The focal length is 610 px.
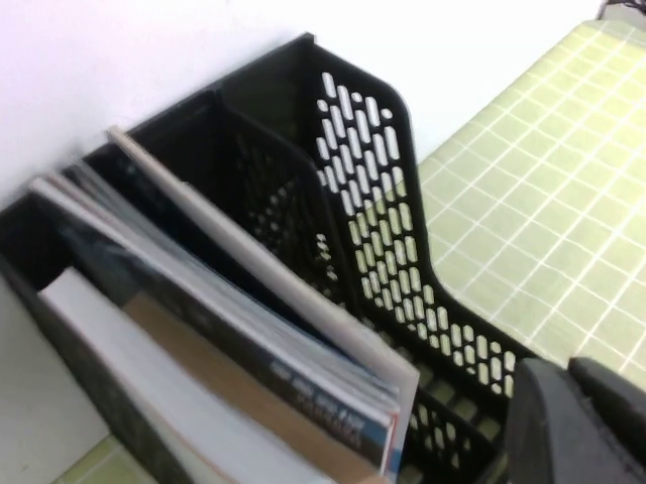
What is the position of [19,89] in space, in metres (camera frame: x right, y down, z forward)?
(-0.146, -0.076, 0.296)

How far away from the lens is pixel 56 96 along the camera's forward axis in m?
0.314

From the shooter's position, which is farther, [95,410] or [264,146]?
[95,410]

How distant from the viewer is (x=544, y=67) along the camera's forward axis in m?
0.840

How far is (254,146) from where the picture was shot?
1.311 feet

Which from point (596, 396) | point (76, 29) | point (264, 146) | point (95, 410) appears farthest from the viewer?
point (95, 410)

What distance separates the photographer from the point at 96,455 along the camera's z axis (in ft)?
1.795

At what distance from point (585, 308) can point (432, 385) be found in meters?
0.178

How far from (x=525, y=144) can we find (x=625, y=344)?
0.275m

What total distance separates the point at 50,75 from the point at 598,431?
299mm

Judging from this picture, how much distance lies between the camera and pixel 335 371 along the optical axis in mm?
242

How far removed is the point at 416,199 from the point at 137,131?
0.191m

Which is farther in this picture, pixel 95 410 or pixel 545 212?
pixel 545 212

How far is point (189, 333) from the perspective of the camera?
0.298m

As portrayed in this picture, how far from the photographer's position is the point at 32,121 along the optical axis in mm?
312

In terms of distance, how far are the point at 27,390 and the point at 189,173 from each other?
0.195 m

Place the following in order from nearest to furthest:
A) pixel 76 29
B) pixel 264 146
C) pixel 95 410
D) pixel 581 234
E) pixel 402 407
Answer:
1. pixel 402 407
2. pixel 76 29
3. pixel 264 146
4. pixel 95 410
5. pixel 581 234

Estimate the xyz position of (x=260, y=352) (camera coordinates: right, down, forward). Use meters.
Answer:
(-0.027, 0.043, 0.256)

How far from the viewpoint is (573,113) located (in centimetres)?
78.0

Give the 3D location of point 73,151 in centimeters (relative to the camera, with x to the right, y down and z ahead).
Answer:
(-13.8, -5.3, 33.9)

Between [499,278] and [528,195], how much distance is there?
0.128m

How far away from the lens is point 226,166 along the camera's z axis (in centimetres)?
43.5

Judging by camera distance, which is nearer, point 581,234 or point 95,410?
point 95,410
